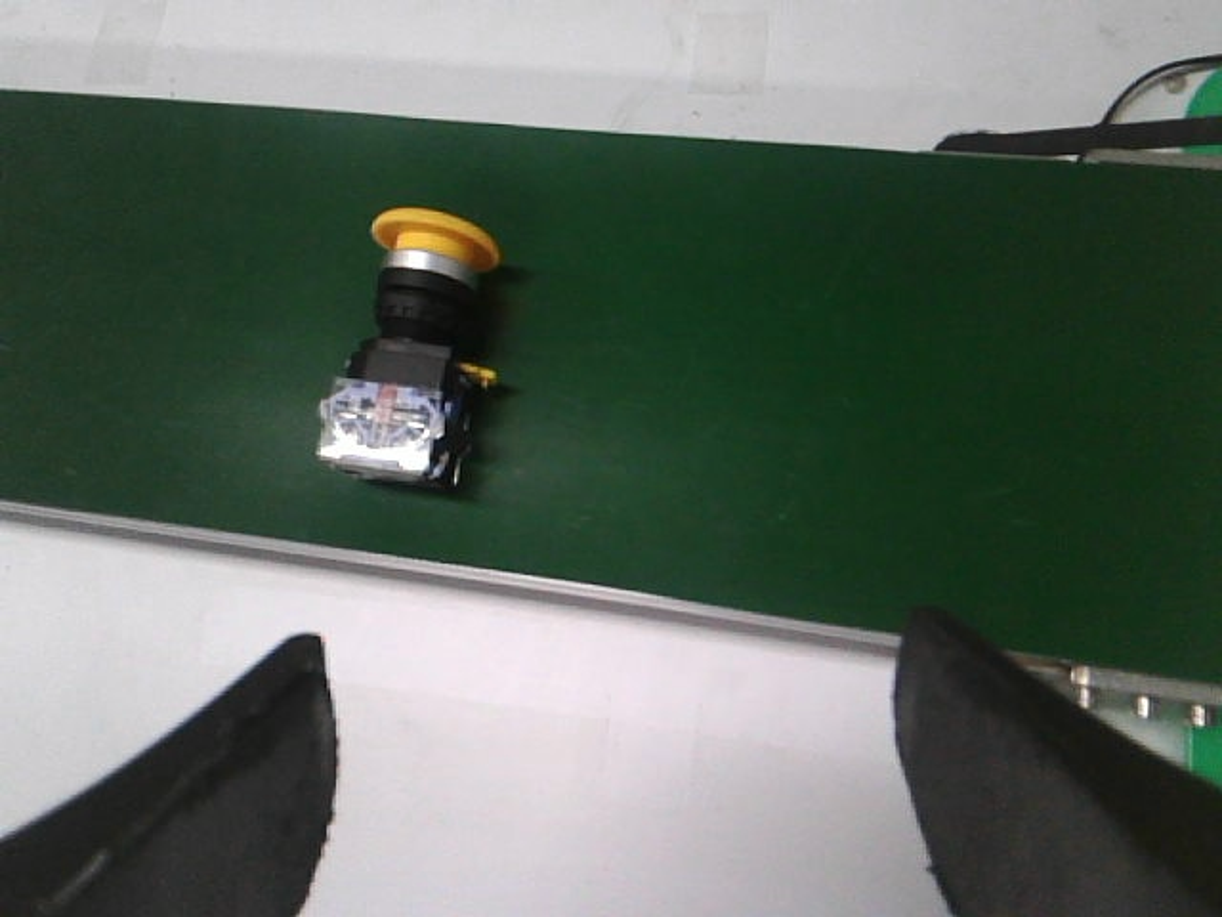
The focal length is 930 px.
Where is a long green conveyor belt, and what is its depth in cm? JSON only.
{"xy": [842, 386], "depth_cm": 27.1}
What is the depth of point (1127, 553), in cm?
25.1
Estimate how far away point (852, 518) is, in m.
0.261
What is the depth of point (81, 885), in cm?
6.6
